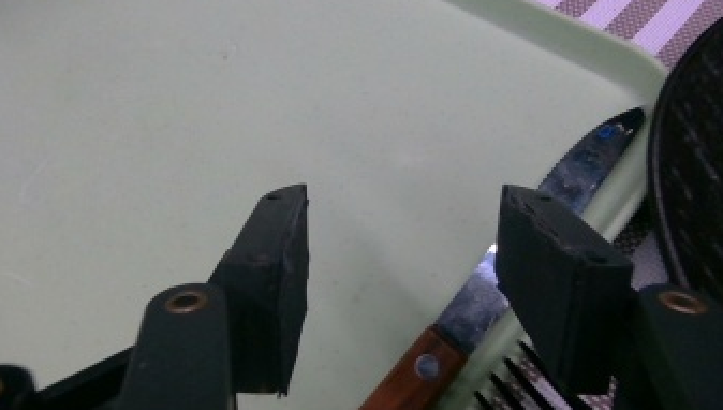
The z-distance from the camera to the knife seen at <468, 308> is 13 centimeters.
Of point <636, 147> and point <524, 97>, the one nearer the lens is point <636, 147>.
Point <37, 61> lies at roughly 22 centimeters from the camera.
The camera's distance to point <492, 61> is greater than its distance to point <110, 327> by 3 centimeters.
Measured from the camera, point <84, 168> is 18 centimeters away.
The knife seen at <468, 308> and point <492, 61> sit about 10 centimeters from each other.
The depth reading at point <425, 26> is 19 centimeters.
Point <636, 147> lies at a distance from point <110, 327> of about 18 centimeters.
